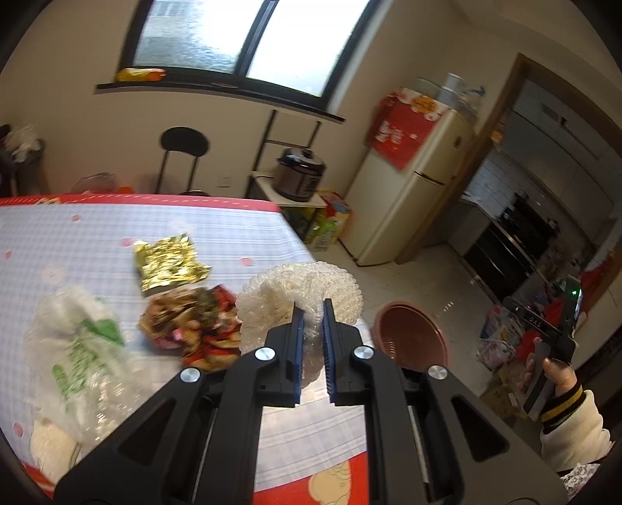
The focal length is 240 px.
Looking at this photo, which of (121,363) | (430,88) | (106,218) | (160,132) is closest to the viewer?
(121,363)

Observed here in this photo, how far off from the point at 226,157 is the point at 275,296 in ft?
4.770

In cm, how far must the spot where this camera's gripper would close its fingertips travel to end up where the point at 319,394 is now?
27.8

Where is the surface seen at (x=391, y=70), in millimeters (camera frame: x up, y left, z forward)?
(1337, -596, 1345)

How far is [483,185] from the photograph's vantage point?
2923mm

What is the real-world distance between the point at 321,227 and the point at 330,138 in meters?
0.663

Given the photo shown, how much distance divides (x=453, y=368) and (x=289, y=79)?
237.7 cm

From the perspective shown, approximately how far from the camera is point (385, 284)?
1.873m

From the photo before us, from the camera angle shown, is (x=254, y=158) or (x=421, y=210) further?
(x=421, y=210)

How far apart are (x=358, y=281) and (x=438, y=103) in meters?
1.396

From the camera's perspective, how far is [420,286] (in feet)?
6.779

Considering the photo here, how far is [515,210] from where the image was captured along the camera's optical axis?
2451 mm

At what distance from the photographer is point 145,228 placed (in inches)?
17.03

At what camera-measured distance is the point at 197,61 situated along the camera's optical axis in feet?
2.950

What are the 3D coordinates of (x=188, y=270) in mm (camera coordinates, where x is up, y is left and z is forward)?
(-39, 223, 394)

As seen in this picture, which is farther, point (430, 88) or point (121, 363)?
point (430, 88)

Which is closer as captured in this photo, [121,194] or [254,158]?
[121,194]

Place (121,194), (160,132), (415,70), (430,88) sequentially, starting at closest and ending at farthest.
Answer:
(121,194), (160,132), (430,88), (415,70)

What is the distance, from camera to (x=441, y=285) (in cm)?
224.0

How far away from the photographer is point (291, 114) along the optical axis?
52.71 inches

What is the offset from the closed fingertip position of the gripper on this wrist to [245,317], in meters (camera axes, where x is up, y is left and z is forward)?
(-0.005, 0.038, 0.003)

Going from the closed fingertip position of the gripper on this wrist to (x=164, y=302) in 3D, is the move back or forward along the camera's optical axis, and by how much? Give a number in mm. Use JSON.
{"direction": "forward", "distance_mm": 124}

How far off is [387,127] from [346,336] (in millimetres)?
1778

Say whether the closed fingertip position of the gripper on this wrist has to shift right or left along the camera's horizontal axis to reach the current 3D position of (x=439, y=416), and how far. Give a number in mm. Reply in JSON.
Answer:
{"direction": "right", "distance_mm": 34}

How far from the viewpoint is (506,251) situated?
2347 millimetres

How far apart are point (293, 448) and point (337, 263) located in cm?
160.9

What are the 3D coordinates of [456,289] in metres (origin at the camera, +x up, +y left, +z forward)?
(-0.448, -1.622, 2.310)
